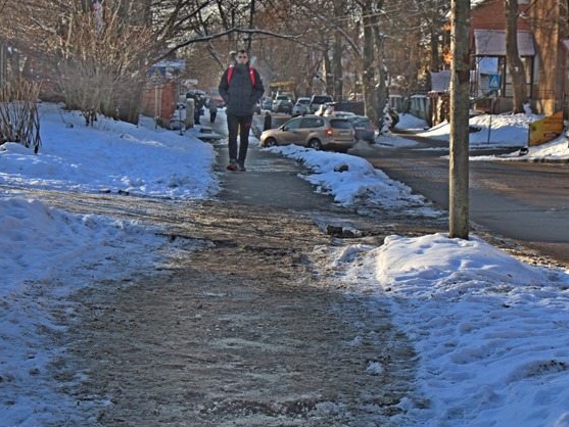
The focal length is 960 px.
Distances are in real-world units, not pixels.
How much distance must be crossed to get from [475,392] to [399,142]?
142 ft

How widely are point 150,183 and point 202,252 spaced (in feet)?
21.9

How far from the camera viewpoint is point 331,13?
34976 millimetres

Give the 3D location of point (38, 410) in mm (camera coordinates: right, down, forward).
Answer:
(-1273, 1017, 4951)

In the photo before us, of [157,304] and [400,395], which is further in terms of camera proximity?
[157,304]

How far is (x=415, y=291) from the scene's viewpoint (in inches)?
319

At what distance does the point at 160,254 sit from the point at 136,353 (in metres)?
3.89

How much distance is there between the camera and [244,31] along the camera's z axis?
30532 mm

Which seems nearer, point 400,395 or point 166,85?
point 400,395

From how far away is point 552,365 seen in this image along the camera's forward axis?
216 inches

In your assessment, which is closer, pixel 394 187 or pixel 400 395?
pixel 400 395

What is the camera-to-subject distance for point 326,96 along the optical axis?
7566cm

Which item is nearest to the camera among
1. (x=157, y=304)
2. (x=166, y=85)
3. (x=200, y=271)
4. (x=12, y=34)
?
(x=157, y=304)

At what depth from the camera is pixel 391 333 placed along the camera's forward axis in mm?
6928

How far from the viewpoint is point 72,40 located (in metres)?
27.9

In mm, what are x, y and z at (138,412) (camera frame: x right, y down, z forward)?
(-773, 1052, 5072)

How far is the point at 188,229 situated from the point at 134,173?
22.4ft

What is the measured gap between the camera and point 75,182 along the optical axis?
1598 cm

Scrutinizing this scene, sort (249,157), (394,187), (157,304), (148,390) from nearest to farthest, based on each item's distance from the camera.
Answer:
(148,390) < (157,304) < (394,187) < (249,157)

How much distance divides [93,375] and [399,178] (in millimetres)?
18230

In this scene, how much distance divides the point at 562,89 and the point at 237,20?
28691mm

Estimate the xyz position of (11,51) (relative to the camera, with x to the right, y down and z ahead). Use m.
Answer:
(-12.59, -7.47, 44.49)

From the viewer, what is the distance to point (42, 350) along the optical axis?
6109 millimetres
